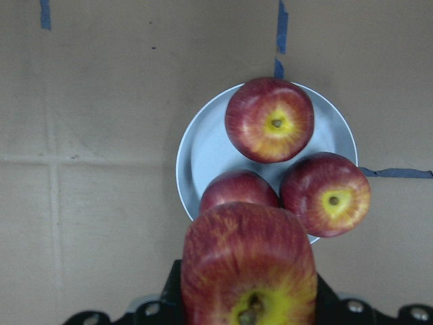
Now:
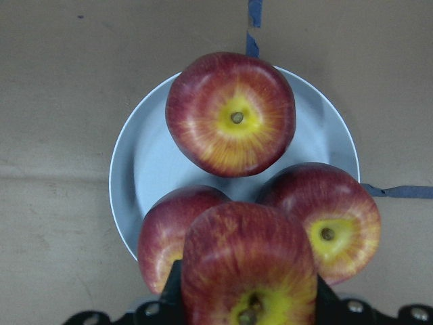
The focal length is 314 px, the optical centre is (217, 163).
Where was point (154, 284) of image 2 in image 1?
hidden
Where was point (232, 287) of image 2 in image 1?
moved
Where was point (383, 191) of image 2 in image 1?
[375, 172]
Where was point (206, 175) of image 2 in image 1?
[247, 161]
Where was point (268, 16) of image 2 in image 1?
[290, 45]
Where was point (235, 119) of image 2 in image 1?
[276, 124]
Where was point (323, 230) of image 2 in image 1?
[330, 198]
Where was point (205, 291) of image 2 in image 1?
moved
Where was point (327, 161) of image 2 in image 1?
[334, 150]
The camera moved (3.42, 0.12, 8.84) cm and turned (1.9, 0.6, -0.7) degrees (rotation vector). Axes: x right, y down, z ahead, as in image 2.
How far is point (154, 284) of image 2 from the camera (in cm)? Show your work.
In image 1: hidden, so can't triangulate
Depth by eye ≈ 19.1 cm
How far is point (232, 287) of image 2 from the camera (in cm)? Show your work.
In image 1: it moved, so can't triangulate
Depth by eye ≈ 11.4 cm
